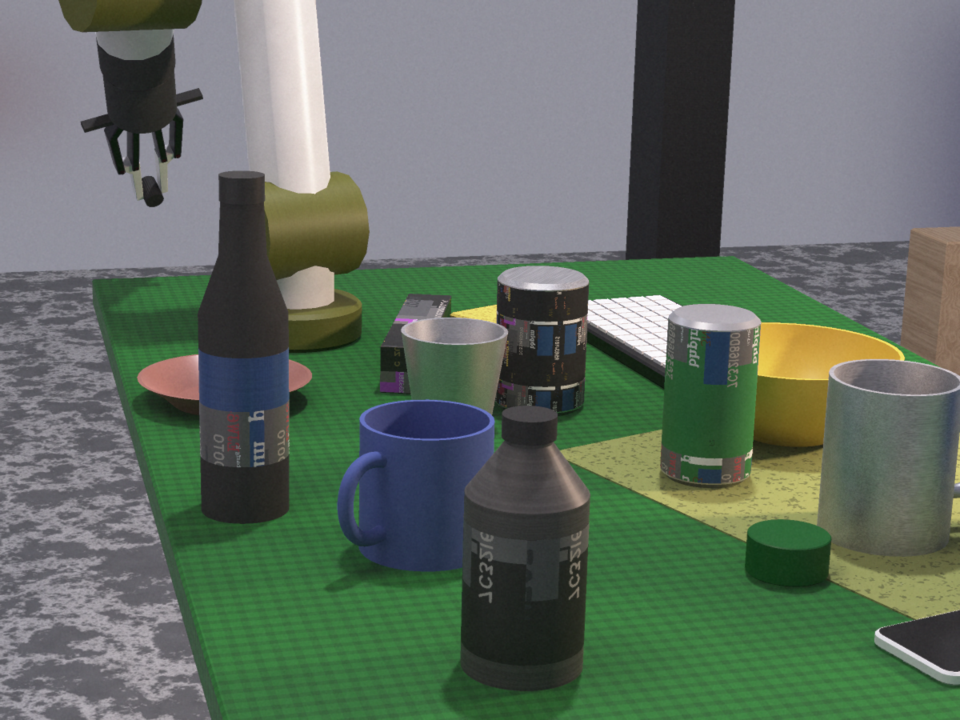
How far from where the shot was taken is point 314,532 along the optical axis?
3.942ft

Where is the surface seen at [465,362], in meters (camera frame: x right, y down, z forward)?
(-0.011, 0.002, 1.377)

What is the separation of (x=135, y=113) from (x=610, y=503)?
0.722m

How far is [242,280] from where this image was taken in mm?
1178

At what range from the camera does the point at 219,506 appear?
3.981 feet

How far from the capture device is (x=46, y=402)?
4.317 meters

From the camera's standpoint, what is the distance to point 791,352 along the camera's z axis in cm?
149.4

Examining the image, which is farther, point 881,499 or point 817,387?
point 817,387

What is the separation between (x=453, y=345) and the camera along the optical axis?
137.0 cm

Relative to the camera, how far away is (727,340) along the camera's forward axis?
126.8 cm

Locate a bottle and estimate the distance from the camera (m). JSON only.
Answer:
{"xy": [243, 366], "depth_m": 1.184}

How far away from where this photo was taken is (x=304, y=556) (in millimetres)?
1160

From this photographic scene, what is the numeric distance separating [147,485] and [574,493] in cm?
47.1

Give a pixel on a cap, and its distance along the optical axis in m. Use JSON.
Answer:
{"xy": [151, 192], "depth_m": 1.886}

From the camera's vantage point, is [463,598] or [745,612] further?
[745,612]

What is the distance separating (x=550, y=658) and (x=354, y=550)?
0.754 ft

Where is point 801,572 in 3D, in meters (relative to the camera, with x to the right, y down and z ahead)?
(0.199, 0.132, 1.125)

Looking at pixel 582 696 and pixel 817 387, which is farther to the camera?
pixel 817 387

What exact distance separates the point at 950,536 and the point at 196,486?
0.522 meters
